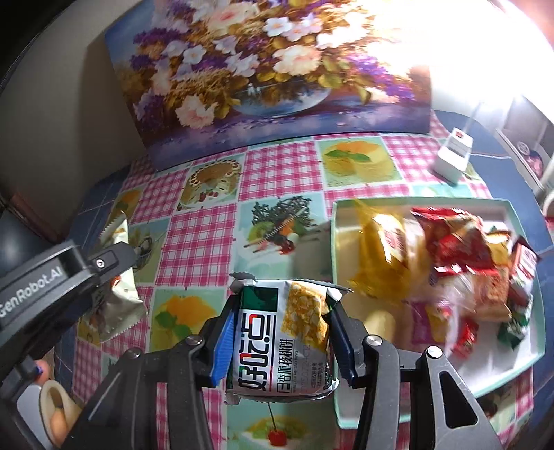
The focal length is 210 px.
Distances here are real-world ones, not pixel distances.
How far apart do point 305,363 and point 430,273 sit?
0.457 feet

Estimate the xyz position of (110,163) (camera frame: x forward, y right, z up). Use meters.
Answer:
(0.496, -0.558, 0.261)

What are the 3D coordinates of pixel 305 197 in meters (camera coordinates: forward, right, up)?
(0.281, 0.033, 0.061)

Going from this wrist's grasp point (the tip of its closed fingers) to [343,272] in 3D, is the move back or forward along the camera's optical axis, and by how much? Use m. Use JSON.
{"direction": "forward", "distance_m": 0.089}

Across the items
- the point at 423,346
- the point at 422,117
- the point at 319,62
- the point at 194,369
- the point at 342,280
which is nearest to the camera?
the point at 194,369

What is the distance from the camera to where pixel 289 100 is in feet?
0.99

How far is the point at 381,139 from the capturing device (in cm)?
31.3

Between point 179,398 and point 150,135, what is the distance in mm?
479

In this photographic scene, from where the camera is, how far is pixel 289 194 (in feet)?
0.95

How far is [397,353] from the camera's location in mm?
65

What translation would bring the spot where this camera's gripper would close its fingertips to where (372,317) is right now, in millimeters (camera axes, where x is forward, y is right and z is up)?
(40, 80, -30)

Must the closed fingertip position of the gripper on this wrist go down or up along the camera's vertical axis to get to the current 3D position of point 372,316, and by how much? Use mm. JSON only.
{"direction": "down", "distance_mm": 30}

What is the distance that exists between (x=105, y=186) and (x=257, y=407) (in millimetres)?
727

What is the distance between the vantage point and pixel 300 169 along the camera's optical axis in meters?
0.31

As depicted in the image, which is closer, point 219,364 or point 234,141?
point 219,364

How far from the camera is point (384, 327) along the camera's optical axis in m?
0.16

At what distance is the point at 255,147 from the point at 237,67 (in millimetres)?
159

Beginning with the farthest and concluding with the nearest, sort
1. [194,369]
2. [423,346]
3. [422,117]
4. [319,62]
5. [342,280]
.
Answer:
[422,117]
[319,62]
[342,280]
[423,346]
[194,369]

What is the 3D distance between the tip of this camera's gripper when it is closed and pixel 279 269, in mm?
111

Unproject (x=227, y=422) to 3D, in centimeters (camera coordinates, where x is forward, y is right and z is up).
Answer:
(16.2, -5.7, -19.2)

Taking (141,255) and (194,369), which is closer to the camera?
(194,369)

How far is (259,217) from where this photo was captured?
28.2 cm

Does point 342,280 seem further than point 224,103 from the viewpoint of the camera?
No

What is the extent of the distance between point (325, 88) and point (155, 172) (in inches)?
16.07

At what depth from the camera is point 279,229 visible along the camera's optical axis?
0.870 ft

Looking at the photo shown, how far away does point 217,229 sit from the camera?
0.29 metres

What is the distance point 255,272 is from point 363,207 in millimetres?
141
